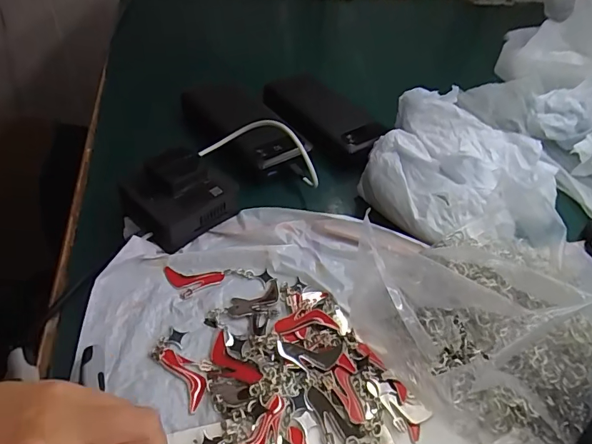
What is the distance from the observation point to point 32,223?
110.4cm

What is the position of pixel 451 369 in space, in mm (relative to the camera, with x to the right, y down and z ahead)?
(106, 100, 302)

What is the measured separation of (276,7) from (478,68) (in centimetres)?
44.7

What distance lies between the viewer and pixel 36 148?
0.92 m

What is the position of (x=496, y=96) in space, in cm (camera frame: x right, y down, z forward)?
(26.1, -16.4, 57.8)

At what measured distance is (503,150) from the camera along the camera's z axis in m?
0.42

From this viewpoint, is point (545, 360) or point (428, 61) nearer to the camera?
point (545, 360)

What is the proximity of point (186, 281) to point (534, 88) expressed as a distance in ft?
1.63

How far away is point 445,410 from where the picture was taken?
28.7 cm

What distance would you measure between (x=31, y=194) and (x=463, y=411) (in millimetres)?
1031

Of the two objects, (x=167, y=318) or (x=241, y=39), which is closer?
(x=167, y=318)

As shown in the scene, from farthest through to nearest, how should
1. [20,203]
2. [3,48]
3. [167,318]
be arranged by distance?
1. [20,203]
2. [3,48]
3. [167,318]

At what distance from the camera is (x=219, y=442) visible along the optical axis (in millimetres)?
259

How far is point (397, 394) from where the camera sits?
0.952 feet

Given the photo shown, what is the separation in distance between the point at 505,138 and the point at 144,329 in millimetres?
363

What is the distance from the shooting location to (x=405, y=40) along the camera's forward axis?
0.96 metres

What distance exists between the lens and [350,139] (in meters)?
0.46

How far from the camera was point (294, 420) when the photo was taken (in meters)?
0.27

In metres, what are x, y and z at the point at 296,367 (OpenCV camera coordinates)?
(0.000, 0.098, 0.297)

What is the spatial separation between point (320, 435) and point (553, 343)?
0.17 meters

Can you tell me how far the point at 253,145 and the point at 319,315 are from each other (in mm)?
179

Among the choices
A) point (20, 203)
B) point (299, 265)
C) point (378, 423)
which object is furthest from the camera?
point (20, 203)

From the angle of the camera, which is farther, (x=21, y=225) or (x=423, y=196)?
(x=21, y=225)
